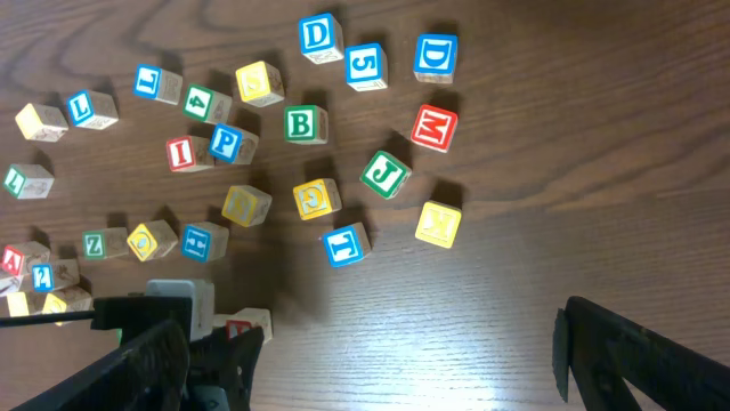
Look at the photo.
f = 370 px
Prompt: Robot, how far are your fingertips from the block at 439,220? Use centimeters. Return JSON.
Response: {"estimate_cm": 20.9}

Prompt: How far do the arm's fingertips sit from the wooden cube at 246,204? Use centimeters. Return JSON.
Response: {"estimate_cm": 26.9}

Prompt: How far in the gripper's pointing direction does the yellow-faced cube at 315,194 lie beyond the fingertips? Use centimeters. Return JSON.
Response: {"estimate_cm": 22.3}

